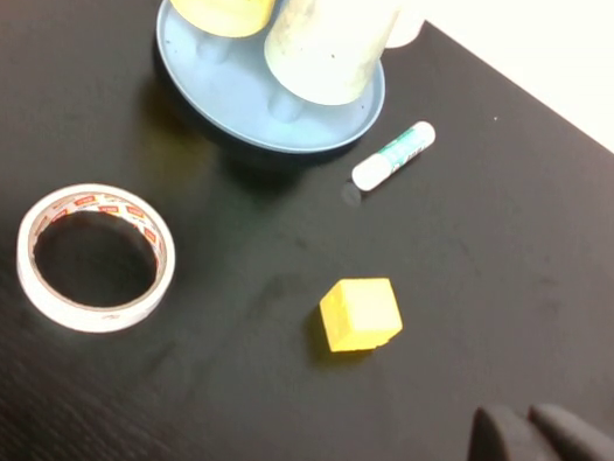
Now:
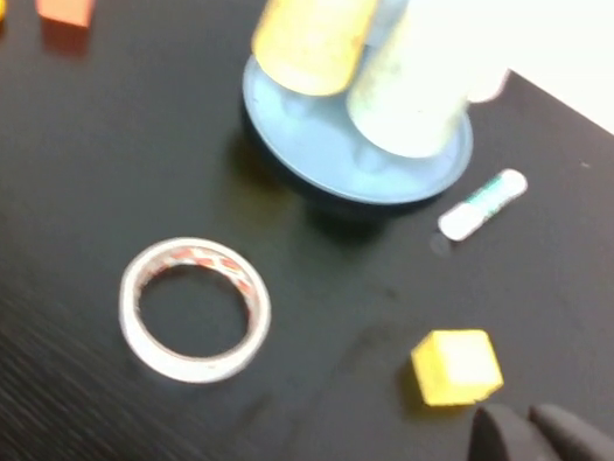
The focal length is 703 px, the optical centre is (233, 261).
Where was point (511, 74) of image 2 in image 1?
[427, 24]
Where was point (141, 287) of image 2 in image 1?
[39, 235]
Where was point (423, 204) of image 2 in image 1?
[336, 154]
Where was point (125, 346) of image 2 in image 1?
[21, 295]
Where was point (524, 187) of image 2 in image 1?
[433, 138]
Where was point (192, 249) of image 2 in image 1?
[95, 195]
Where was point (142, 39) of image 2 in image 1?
out of view
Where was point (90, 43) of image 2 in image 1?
out of view
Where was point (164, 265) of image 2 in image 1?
[64, 212]
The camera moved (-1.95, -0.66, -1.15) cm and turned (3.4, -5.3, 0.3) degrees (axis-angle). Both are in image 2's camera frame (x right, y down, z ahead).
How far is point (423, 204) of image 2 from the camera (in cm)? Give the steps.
Match in image 1: (336, 154)
Lens distortion: small
Corrected for the turn = (336, 154) rotated by (-3.4, 5.3, -0.3) degrees = (402, 194)
Shift in x = 402 - 423 = -21 px
Pixels from centre = 402 - 233 = 169 px
Depth = (focal length · move right - pixels from centre · move ahead) / shift = (703 · (-1.95) - 169 · (-1.15)) / (-21) = (-1370.85 - (-194.35)) / (-21) = -1176.5 / (-21) = 56.0 cm
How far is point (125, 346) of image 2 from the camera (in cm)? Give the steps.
Match in image 1: (21, 295)
Lens distortion: small
Corrected for the turn = (21, 295) rotated by (-3.4, 5.3, -0.3) degrees = (90, 337)
Shift in x = 90 - 125 = -35 px
Pixels from centre = 90 - 233 = -143 px
Depth = (focal length · move right - pixels from centre · move ahead) / shift = (703 · (-1.95) - (-143) · (-1.15)) / (-35) = (-1370.85 - 164.45) / (-35) = -1535.3 / (-35) = 43.9 cm
